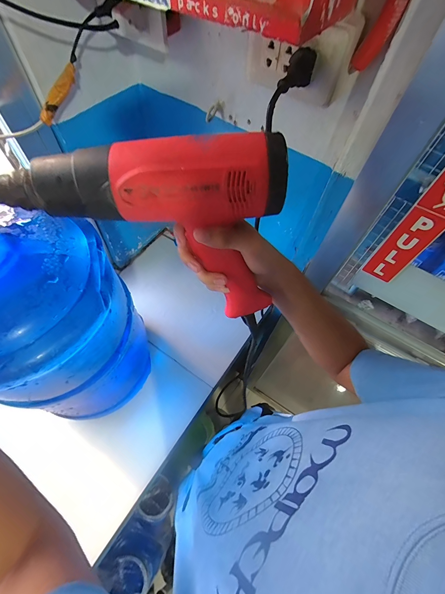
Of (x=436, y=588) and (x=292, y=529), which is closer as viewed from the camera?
(x=436, y=588)

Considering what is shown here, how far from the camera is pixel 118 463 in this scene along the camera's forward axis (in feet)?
1.88

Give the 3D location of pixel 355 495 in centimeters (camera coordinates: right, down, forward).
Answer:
(9.6, 14.3, 19.5)

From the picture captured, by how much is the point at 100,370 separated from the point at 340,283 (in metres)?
1.92

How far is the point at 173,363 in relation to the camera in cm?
65.9

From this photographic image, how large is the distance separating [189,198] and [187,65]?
375mm

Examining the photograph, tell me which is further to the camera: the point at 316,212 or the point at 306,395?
the point at 306,395

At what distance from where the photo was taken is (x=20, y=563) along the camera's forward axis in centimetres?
21.8

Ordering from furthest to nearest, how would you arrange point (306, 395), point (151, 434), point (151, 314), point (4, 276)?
point (306, 395) > point (151, 314) > point (151, 434) > point (4, 276)

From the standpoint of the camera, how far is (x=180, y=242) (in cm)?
28.3

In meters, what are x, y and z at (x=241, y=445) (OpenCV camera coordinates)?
(0.028, 0.218, 0.398)

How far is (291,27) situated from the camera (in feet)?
0.73

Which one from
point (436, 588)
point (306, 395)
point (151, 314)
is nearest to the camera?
point (436, 588)

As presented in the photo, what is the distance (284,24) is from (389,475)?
366 mm

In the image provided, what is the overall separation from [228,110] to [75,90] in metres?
0.25

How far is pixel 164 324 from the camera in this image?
71.7 centimetres

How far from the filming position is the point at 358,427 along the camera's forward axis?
0.26 meters

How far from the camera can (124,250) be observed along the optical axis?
763 millimetres

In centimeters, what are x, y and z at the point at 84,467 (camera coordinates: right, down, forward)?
(-28.8, 35.5, 56.4)

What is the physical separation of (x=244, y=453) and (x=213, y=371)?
285 millimetres

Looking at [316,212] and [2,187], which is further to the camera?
[316,212]

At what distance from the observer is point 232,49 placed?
1.232 ft

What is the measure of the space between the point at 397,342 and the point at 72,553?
589 millimetres
